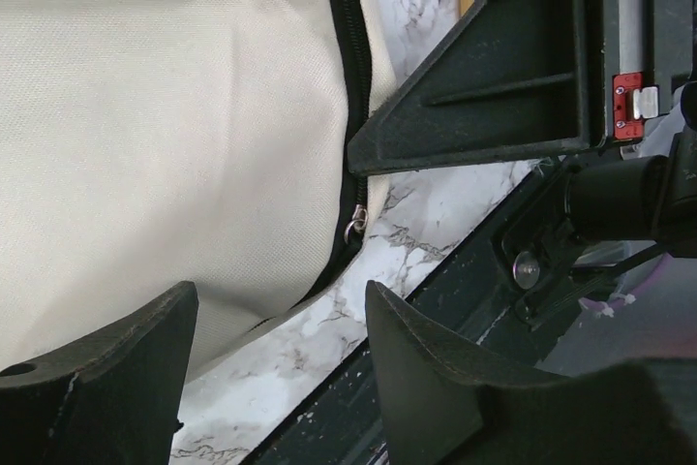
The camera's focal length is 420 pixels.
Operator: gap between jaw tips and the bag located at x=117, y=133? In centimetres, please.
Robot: Around 8.4 centimetres to the bag.
